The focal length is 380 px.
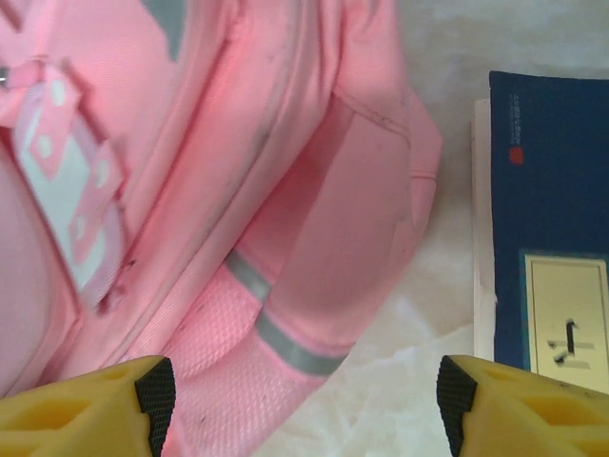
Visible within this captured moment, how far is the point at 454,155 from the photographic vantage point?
0.646 ft

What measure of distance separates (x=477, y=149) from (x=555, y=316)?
3.54 inches

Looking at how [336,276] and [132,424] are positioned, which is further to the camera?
[336,276]

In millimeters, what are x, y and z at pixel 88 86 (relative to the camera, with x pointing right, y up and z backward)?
(-102, 69, -174)

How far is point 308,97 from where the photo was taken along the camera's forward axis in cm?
12.6

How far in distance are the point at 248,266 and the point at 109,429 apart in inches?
3.74

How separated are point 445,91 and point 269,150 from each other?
12.6cm

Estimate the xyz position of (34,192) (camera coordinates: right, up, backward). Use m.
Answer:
(-0.141, 0.021, -0.193)

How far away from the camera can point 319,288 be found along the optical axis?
140 mm

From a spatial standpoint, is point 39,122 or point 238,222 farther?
point 39,122

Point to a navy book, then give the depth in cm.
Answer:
[552,190], 14.9 cm

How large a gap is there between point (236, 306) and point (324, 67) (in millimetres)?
101

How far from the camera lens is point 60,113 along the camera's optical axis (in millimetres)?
181

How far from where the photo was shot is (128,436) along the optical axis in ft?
0.238

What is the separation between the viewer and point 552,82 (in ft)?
0.521

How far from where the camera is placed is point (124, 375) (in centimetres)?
7.9

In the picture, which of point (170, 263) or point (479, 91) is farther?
point (479, 91)

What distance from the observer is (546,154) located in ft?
0.499
